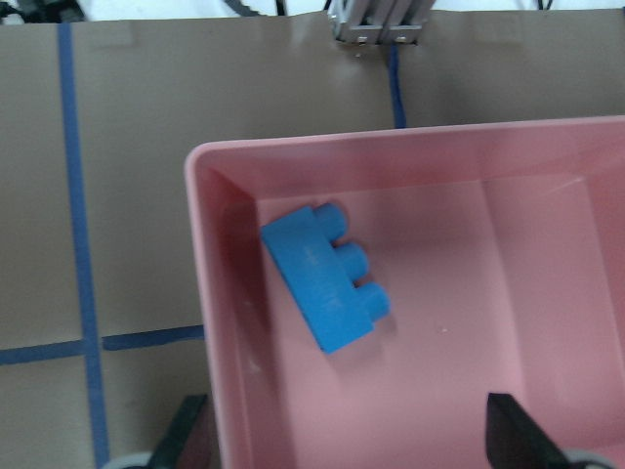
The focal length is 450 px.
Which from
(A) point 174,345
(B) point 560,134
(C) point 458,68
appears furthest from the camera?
(C) point 458,68

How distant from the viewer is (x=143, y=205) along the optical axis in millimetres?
328

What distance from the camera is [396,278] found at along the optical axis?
0.345m

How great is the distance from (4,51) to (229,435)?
0.316 m

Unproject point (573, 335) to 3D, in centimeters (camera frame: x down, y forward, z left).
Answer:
(7.9, 36.0, -20.6)

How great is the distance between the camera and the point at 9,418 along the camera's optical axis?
0.298 m

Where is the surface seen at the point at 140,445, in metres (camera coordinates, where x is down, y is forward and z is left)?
(0.142, 0.307, 0.119)

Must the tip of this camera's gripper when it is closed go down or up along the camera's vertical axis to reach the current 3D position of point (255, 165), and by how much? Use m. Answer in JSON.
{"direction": "up", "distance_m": 0.100}

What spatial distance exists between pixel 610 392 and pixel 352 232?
0.243 meters

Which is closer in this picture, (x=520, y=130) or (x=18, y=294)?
(x=520, y=130)

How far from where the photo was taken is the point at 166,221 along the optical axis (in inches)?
12.95

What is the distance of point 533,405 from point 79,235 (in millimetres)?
360

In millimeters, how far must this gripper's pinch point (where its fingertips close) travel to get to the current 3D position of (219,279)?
151

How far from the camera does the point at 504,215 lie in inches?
14.40

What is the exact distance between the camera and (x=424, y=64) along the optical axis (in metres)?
0.377

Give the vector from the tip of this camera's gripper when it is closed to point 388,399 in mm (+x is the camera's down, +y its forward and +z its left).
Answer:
(62, 172, -41)

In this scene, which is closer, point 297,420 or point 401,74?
point 297,420

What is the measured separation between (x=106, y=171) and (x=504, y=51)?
0.339 m

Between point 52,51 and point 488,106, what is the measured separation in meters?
0.345

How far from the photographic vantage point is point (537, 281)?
361 millimetres

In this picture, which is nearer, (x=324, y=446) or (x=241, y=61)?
(x=324, y=446)

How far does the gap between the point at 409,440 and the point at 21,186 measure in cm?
33.1

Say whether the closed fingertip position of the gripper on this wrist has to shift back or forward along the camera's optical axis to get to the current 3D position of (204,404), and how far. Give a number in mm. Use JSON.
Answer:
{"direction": "back", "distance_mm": 21}

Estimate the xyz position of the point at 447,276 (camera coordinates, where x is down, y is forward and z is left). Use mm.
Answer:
(31, 351, -103)

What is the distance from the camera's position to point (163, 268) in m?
0.324

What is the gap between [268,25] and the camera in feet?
1.188

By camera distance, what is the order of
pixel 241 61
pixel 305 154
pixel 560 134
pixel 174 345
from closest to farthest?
pixel 305 154 → pixel 560 134 → pixel 174 345 → pixel 241 61
